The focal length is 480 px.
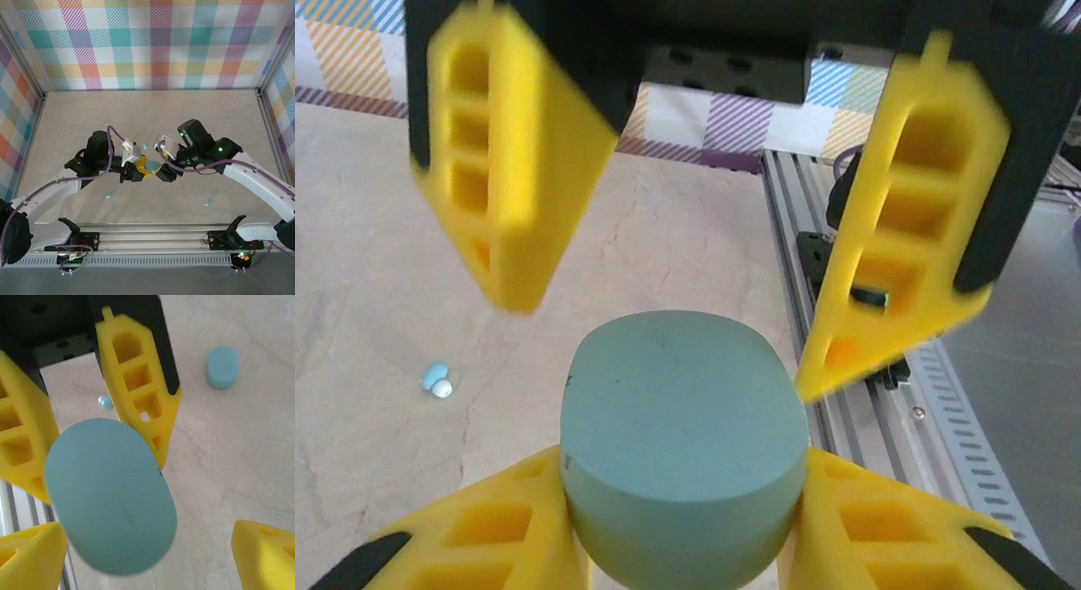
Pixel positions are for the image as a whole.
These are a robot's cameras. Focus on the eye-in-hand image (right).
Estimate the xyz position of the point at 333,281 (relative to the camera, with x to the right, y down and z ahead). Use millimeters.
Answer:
(-287, -12, 394)

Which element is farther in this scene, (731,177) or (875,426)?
(731,177)

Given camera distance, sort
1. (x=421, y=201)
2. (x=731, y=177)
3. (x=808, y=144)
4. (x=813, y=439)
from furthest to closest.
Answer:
1. (x=808, y=144)
2. (x=731, y=177)
3. (x=421, y=201)
4. (x=813, y=439)

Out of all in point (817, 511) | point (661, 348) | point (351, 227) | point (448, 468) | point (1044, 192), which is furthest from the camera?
point (1044, 192)

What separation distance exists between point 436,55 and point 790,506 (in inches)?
4.15

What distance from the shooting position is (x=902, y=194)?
0.079 metres

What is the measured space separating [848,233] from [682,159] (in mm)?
670

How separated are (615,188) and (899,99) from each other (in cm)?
51.4

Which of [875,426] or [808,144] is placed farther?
[808,144]

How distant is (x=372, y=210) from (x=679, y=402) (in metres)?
0.508

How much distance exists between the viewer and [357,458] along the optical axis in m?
0.294

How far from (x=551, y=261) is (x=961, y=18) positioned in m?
0.097

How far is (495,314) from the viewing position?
39.6 centimetres

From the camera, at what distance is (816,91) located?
65.4 centimetres

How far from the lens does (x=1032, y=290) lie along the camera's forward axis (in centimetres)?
54.5

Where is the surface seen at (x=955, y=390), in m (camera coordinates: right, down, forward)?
(0.239, 0.081, 0.415)

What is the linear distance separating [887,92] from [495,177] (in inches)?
2.94

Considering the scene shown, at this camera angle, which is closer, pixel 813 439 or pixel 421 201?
pixel 813 439

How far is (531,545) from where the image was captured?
0.191 ft

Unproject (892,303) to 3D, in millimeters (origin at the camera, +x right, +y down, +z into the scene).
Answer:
(38, 1, 87)

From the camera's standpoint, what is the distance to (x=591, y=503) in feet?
0.211

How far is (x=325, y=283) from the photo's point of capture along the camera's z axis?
39.2 cm

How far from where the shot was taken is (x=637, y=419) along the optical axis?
0.070m
